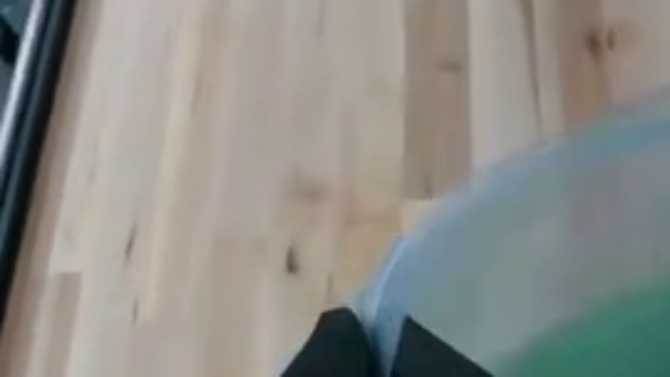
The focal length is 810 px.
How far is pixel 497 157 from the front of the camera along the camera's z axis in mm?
510

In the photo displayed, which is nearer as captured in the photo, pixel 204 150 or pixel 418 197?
pixel 418 197

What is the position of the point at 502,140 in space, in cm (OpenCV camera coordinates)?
(10.5, -3.0, 51.4)

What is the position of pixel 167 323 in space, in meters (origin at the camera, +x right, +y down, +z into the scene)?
(-0.108, 0.087, 0.510)

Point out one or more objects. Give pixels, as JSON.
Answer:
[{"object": "green bandage", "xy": [666, 353]}]

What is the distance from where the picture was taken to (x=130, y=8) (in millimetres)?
643

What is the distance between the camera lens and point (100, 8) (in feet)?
2.135

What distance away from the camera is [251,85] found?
579 mm

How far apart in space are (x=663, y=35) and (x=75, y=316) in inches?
16.65

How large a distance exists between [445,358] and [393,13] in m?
0.513

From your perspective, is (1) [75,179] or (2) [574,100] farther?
(1) [75,179]

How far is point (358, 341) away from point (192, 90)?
0.516 meters

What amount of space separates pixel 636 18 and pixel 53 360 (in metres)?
0.441

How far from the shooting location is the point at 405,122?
53.5cm

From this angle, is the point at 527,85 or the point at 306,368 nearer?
the point at 306,368

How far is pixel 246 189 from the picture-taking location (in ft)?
1.773

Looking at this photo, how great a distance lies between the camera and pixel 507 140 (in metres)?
0.513

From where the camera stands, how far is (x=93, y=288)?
534mm
